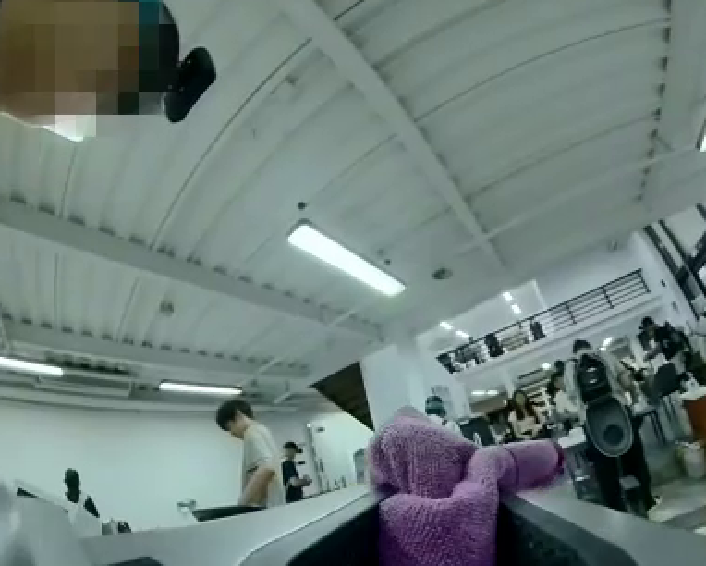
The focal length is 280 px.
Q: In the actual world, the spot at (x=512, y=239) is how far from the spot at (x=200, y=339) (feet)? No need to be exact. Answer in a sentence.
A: The spot at (x=512, y=239) and the spot at (x=200, y=339) are 12 ft apart.
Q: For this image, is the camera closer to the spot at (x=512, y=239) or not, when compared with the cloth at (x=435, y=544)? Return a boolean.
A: false
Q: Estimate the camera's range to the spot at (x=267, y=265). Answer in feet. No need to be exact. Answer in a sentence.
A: The image puts the spot at (x=267, y=265) at a depth of 8 ft.
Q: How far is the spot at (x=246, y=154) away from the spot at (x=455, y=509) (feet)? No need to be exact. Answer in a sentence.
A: A string stretched from the spot at (x=246, y=154) to the spot at (x=455, y=509) would measure 6 ft.
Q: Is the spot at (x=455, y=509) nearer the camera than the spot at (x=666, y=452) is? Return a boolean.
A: true
